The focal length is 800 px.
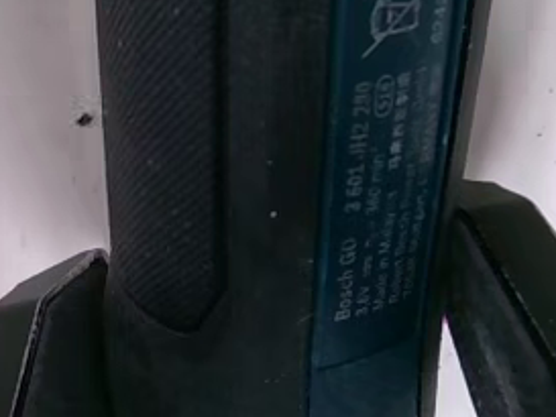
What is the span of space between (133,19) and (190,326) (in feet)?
0.099

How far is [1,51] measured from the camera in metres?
0.087

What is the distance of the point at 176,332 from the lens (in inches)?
3.13

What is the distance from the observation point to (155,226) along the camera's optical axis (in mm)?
78

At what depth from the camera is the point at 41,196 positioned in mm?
94

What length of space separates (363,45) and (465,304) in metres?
0.035

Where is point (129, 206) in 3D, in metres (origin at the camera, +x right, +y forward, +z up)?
(-0.016, 0.082, 0.000)

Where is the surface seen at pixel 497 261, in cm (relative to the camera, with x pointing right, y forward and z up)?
(2.1, 7.9, -0.5)

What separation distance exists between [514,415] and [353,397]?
0.052 feet

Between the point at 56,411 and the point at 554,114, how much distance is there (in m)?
0.075

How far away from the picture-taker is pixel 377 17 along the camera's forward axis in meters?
0.066

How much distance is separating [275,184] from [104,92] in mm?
24

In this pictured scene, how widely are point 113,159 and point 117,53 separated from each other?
1.3 cm

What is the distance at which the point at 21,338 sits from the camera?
81 millimetres

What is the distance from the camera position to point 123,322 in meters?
0.088

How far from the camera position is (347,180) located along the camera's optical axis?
7.1 centimetres

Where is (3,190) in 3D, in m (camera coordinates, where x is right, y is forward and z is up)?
(-0.034, 0.095, 0.002)

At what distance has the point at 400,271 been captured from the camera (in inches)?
3.12
